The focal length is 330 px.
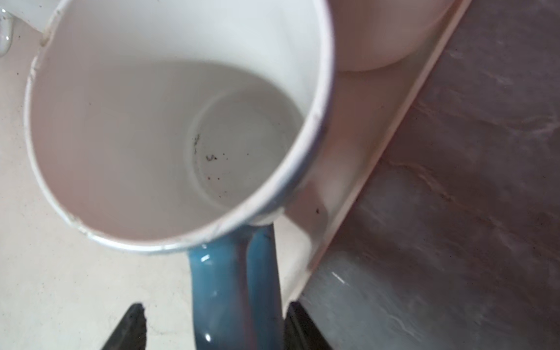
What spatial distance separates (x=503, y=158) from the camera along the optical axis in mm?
168

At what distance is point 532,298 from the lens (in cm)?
15.9

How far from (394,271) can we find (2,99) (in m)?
0.268

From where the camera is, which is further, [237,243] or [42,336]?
[42,336]

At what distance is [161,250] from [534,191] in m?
0.161

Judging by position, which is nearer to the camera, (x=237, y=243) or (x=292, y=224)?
(x=237, y=243)

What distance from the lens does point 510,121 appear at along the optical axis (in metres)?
0.169

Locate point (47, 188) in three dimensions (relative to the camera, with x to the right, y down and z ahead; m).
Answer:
(-0.056, 0.003, 0.071)

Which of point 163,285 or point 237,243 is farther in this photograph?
point 163,285

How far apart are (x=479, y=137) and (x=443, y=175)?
2.3cm

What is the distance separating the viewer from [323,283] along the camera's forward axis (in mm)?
166

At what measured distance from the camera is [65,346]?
0.170m

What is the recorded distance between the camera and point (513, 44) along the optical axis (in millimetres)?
174

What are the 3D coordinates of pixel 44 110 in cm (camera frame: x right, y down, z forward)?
(-6.6, -1.6, 8.0)

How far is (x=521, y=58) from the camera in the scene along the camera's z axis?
173mm

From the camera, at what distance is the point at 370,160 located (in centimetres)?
16.2

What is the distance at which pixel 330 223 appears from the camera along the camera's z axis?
0.163 metres

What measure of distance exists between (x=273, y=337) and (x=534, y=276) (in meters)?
0.122

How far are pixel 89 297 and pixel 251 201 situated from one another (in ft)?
0.515

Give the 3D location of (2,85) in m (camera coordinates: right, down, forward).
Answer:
(-0.205, -0.061, 0.203)

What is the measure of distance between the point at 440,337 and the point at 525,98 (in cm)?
10.4
